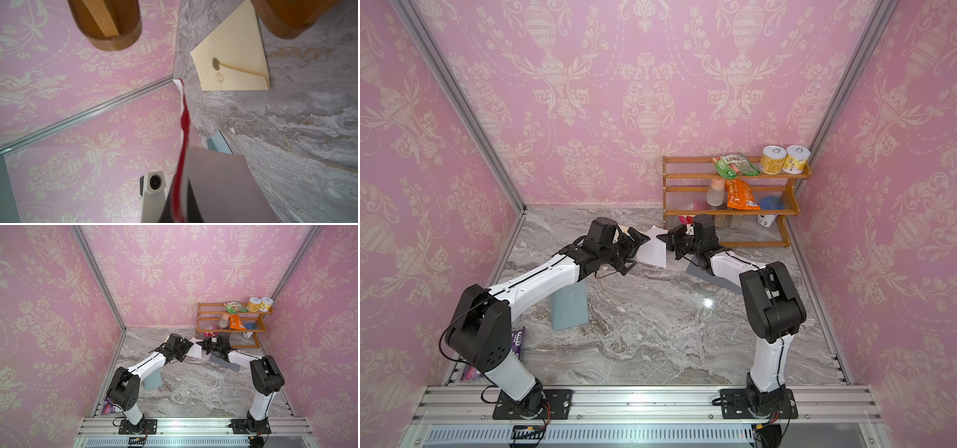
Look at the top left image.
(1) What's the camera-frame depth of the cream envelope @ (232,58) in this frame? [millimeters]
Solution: 211 millimeters
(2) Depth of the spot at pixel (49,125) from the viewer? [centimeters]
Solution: 65.8 centimeters
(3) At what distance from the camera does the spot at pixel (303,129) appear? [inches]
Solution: 6.0 inches
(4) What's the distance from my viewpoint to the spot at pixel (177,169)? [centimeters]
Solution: 9.8 centimeters
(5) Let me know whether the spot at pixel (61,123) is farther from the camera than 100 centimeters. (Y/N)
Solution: N
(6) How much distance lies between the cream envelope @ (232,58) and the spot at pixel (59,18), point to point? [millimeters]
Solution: 347 millimeters
